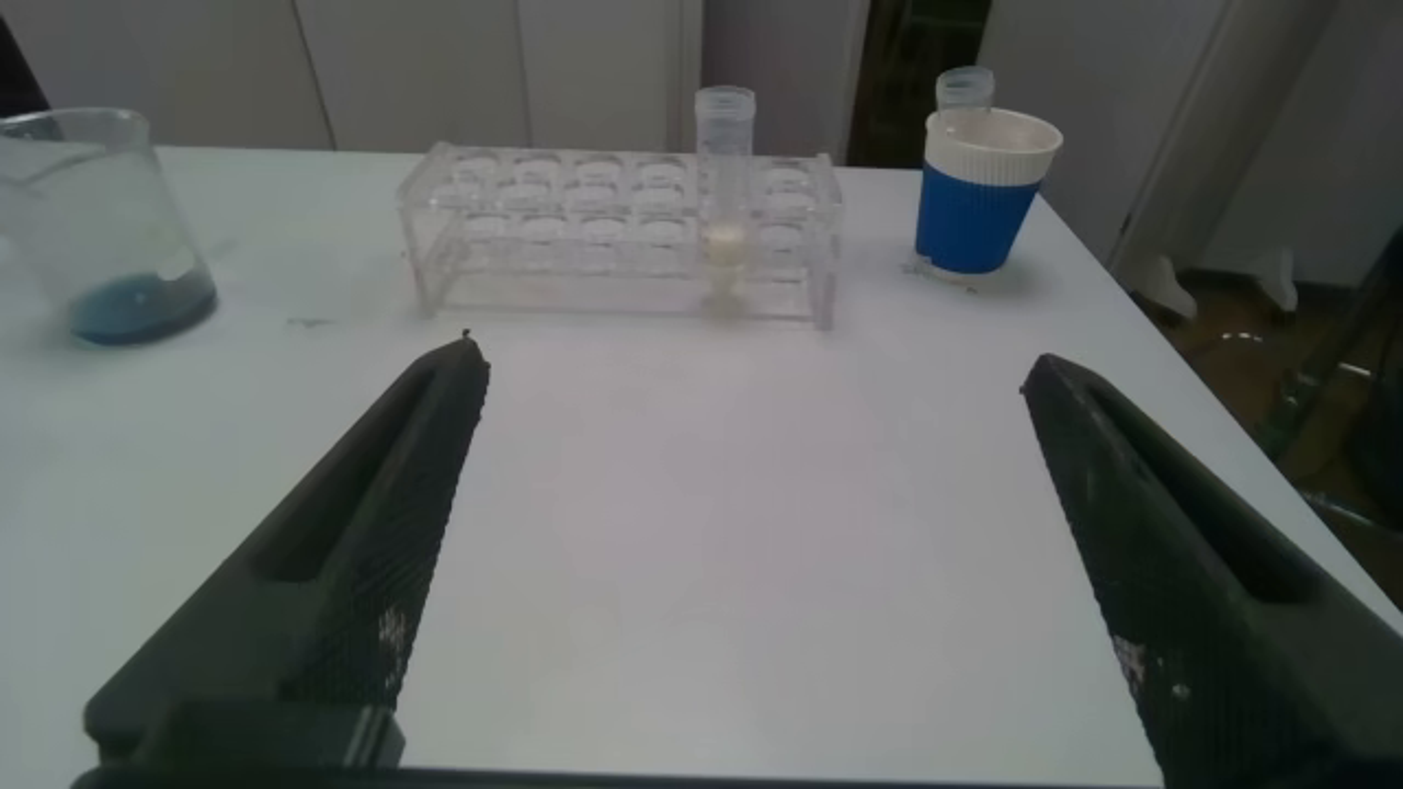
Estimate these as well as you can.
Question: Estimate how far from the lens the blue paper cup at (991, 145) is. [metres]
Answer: 0.431

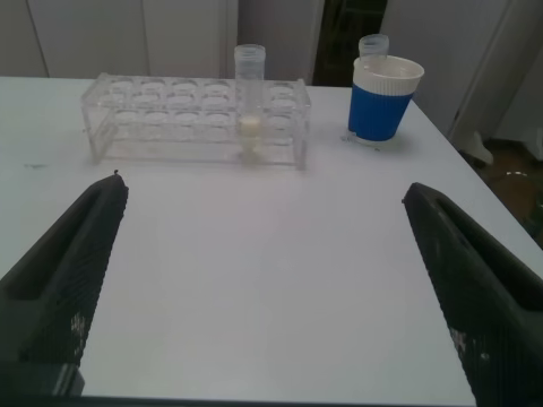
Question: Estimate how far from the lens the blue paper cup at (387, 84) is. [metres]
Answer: 0.398

